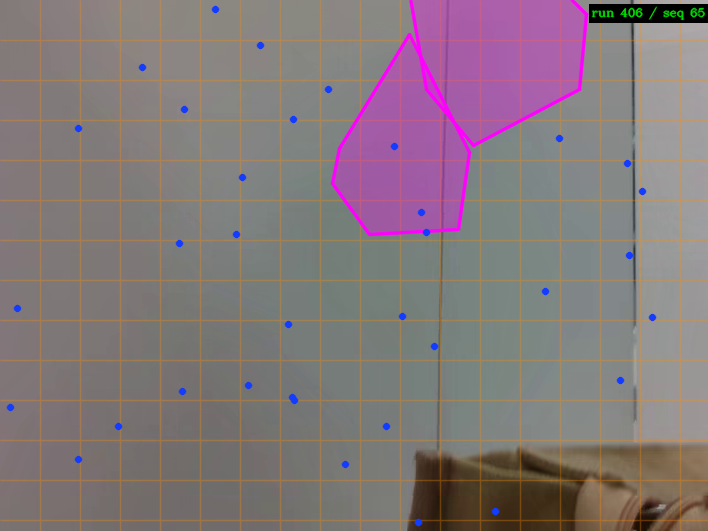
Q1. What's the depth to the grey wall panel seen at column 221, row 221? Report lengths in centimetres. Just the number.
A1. 44.6

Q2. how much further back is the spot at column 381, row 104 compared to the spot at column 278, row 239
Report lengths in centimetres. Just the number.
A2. 7.7

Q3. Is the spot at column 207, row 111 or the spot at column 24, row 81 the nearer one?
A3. spot at column 24, row 81

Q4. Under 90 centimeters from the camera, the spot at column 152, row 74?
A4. yes

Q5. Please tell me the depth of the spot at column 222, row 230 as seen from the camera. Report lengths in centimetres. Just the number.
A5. 44.6

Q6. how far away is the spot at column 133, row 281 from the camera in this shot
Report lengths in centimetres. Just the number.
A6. 40.4

